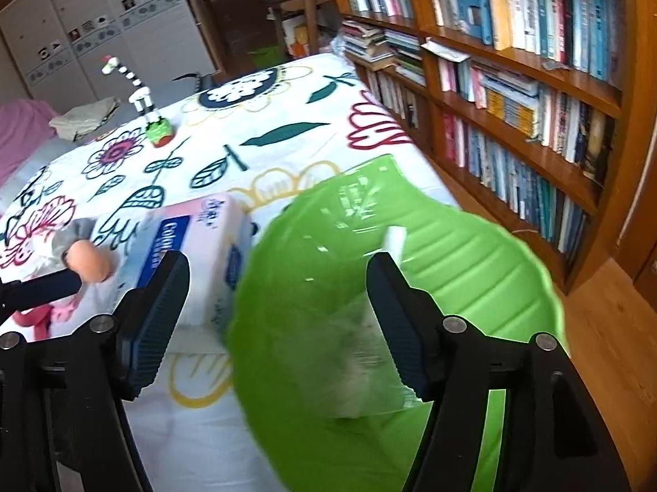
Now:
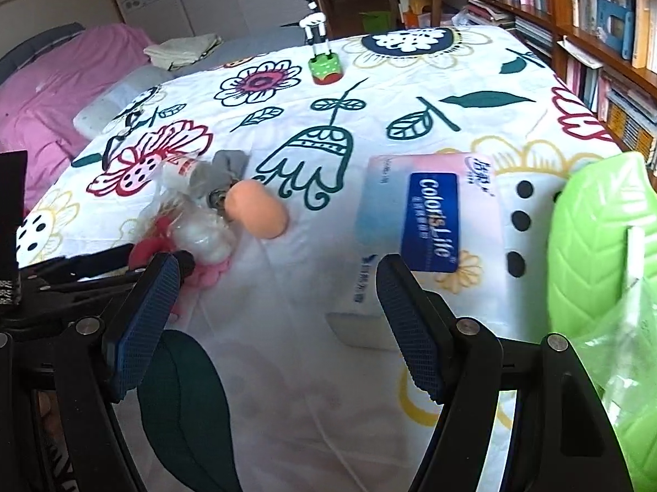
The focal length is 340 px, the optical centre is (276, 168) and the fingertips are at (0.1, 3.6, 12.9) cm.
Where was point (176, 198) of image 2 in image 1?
[46, 262]
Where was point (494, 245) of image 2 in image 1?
[204, 267]
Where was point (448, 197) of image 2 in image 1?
[179, 235]
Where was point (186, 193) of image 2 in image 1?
[52, 257]
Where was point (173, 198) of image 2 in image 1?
[44, 262]
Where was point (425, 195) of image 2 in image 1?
[164, 236]
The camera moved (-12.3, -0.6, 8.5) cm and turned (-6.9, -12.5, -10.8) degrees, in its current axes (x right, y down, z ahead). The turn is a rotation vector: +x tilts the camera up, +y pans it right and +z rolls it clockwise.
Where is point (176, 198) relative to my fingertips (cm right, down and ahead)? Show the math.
Match in image 1: (46, 262)
Lens distortion: too large to triangulate
Estimated depth ≈ 32.1 cm
Right of the camera ≈ -9.7 cm
Down from the camera ≈ 3.0 cm
From the fingertips = (right, down, depth) - fingertips = (-9.7, 3.0, 32.1) - (0.1, 3.6, 12.9) = (-9.8, -0.6, 19.2) cm
Would the fingertips close on that exact spot? no
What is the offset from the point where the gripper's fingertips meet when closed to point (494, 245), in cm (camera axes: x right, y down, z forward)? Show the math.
Match in image 1: (204, 267)
Lens distortion: too large to triangulate
Estimated depth ≈ 14.6 cm
Right of the camera ≈ 11.3 cm
Down from the camera ≈ 4.0 cm
From the fingertips = (right, down, depth) - fingertips = (11.3, 4.0, 14.6) - (0.1, 3.6, 12.9) = (11.2, 0.4, 1.7) cm
Would the fingertips close on that exact spot? no
